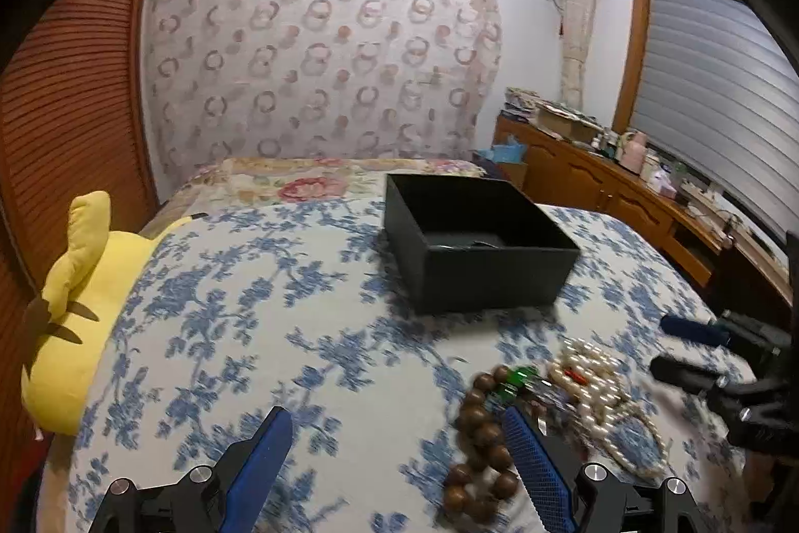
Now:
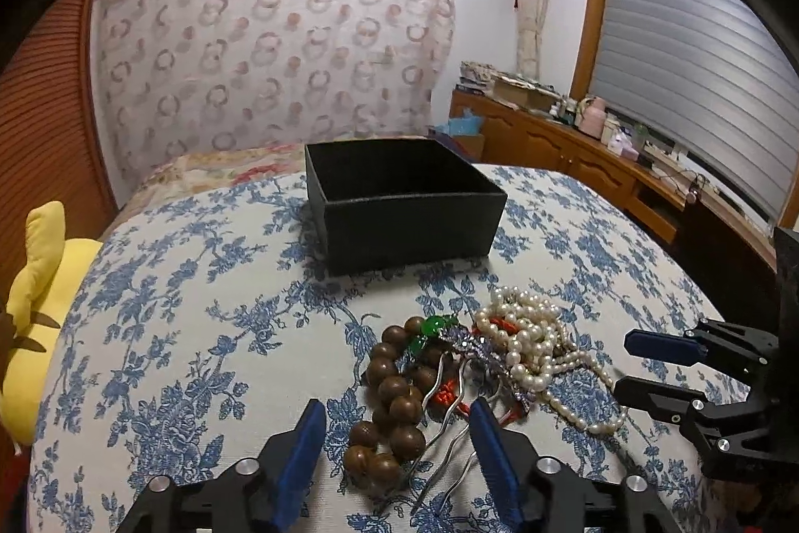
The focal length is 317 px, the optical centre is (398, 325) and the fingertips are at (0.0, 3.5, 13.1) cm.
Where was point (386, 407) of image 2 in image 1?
[481, 452]
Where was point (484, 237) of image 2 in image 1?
[555, 289]
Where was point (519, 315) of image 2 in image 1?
[586, 367]
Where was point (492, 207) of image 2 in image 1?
[567, 262]
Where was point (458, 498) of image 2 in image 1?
[533, 531]
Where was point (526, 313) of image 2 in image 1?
[592, 366]
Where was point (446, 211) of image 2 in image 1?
[531, 264]
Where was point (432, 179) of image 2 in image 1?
[504, 221]
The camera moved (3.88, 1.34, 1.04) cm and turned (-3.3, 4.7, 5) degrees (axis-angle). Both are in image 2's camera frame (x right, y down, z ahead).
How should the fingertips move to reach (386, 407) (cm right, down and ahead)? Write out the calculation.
Match in image 1: (481, 452)
Lens distortion: too large to triangulate
Depth ≈ 13.6 cm
Right of the camera = (x − centre x) × depth ÷ focal length = (386 − 398) × 13.6 ÷ 317 = -0.5 cm
Down from the camera = (y − centre y) × depth ÷ focal length = (407 − 325) × 13.6 ÷ 317 = 3.5 cm
Offset = (right, down, depth) − fingertips = (-0.5, 3.5, 13.6) − (0.0, 3.5, 13.1) = (-0.5, 0.0, 0.5) cm
If I closed now, would that point be between the fingertips? yes
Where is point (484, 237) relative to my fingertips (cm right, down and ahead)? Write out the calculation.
Match in image 1: (555, 289)
Lens distortion: too large to triangulate
Depth ≈ 22.7 cm
Right of the camera ≈ 6.5 cm
Down from the camera ≈ -6.6 cm
Offset = (right, down, depth) − fingertips = (6.5, -6.6, 22.7) − (0.0, 3.5, 13.1) = (6.5, -10.1, 9.6) cm
If I closed now, would that point be between the fingertips? no
